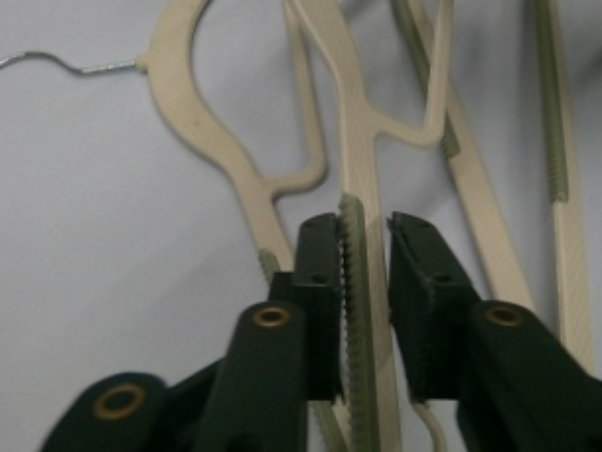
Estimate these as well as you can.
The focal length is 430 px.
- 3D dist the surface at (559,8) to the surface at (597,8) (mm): 17
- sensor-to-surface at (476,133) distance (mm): 166
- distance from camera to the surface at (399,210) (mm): 155
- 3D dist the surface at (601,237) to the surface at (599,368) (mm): 46
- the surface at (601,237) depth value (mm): 143
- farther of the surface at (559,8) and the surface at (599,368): surface at (559,8)
